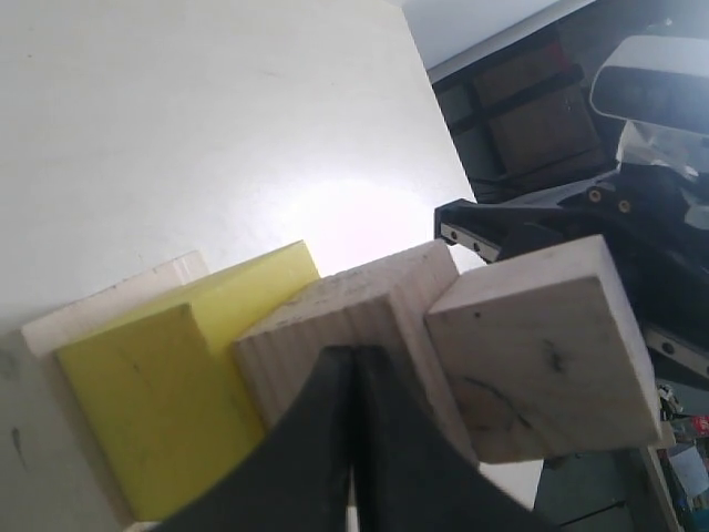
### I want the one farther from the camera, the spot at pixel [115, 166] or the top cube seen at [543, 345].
The spot at pixel [115, 166] is further.

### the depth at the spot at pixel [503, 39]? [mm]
1178 mm from the camera.

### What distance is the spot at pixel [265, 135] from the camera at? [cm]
About 44.5 cm.

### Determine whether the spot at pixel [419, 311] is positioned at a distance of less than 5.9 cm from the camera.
No.

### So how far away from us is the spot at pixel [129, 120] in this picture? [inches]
Approximately 12.9 in.

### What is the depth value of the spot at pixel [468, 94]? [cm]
Looks like 339.4 cm.

